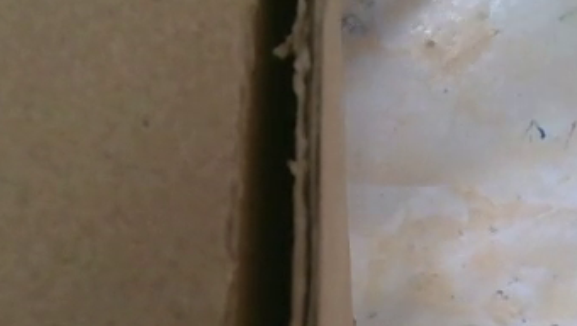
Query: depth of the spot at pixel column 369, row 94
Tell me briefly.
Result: Roughly 197 mm.
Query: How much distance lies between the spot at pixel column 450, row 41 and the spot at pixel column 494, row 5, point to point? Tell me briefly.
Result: About 14 mm.
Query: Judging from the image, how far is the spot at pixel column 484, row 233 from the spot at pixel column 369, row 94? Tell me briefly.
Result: approx 58 mm
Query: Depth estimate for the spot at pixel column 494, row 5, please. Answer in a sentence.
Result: It's 180 mm away.
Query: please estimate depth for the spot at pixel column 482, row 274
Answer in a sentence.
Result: That's 227 mm.
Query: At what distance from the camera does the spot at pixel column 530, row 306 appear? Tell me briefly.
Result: Looks like 232 mm.
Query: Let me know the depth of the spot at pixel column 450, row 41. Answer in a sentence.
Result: The depth is 186 mm.
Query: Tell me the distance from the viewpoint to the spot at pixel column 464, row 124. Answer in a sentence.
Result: The camera is 199 mm from the spot at pixel column 464, row 124.
